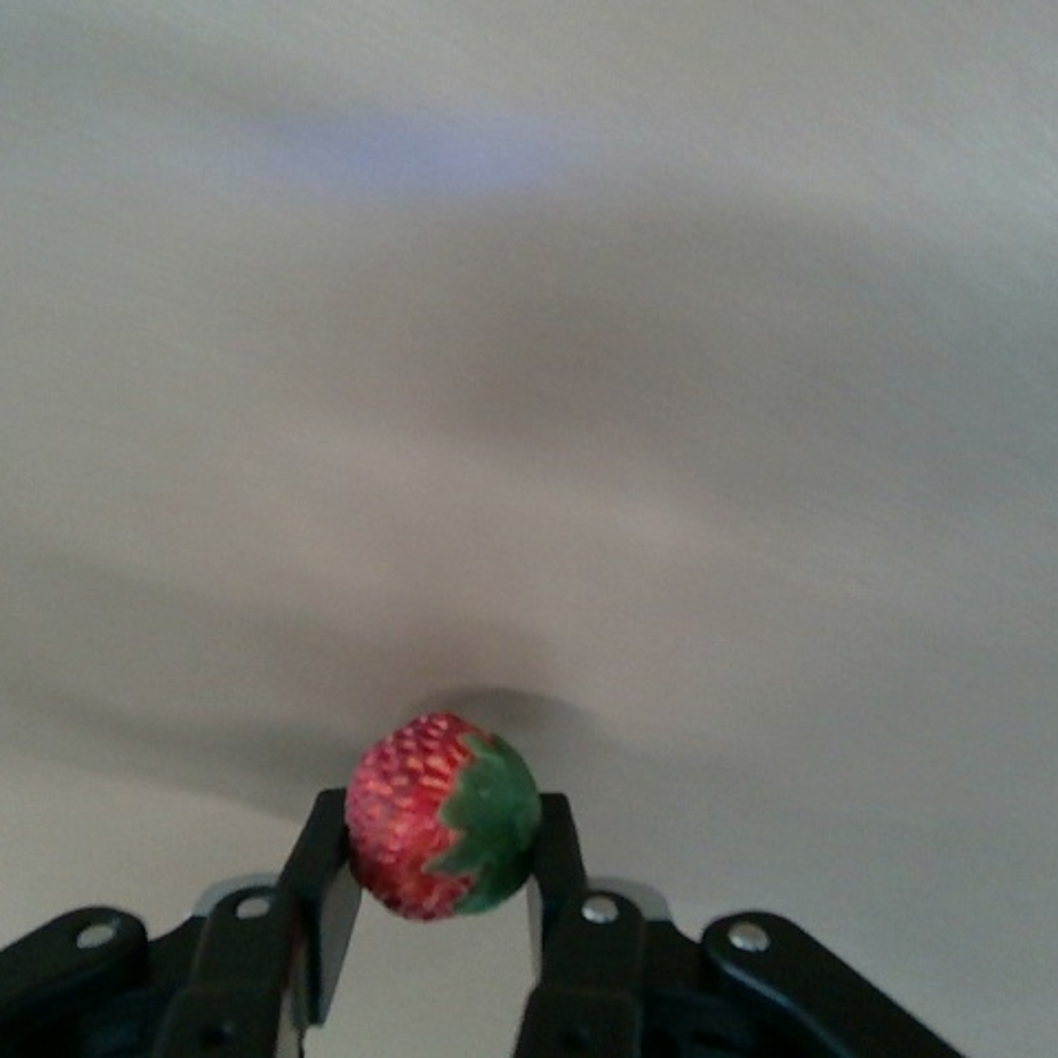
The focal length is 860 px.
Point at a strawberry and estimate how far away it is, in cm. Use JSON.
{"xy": [444, 799], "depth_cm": 13.1}
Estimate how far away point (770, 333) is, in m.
0.13
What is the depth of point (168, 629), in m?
0.16
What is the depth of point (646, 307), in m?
0.13
